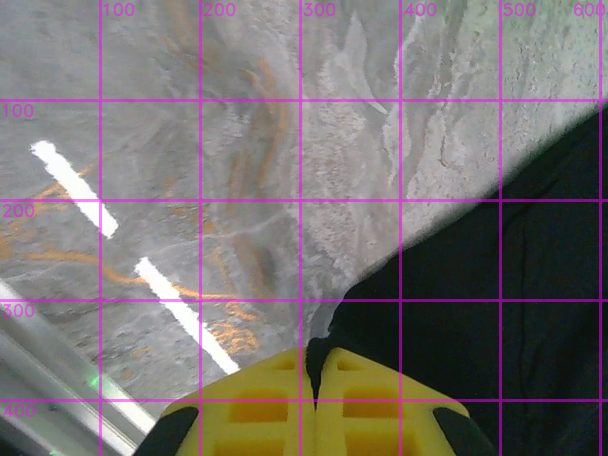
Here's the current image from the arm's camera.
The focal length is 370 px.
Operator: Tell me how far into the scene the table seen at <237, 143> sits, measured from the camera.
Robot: 13.9 cm
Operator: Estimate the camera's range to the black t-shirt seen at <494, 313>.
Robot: 19.3 cm
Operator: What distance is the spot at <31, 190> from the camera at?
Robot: 12.8 cm
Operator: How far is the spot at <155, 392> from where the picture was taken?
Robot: 16.8 cm
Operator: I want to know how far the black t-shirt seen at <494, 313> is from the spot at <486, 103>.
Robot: 10.6 cm
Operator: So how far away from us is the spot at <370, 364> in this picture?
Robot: 7.9 cm
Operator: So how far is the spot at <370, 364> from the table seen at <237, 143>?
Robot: 9.4 cm
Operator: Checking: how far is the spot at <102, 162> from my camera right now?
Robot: 13.0 cm
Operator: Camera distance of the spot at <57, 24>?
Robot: 11.4 cm
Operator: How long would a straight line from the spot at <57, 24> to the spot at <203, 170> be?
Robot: 6.2 cm
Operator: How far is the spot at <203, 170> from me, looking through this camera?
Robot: 13.9 cm
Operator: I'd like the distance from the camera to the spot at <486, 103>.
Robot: 15.8 cm
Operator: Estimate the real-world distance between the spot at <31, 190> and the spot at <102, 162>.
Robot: 2.5 cm
